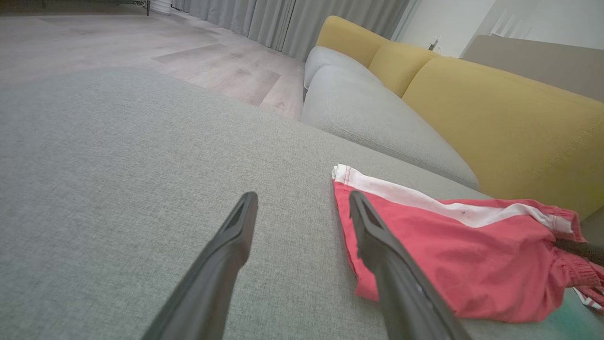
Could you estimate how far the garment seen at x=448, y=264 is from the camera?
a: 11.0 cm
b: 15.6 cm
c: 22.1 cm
c
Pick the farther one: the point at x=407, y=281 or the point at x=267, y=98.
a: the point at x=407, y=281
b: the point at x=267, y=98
b
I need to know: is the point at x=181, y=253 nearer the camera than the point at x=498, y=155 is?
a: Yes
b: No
a
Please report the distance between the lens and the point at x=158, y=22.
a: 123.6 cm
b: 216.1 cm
b
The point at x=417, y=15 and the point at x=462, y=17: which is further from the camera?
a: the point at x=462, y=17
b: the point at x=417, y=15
b
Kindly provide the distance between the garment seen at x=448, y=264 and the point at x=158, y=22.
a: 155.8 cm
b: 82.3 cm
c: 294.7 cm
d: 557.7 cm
c
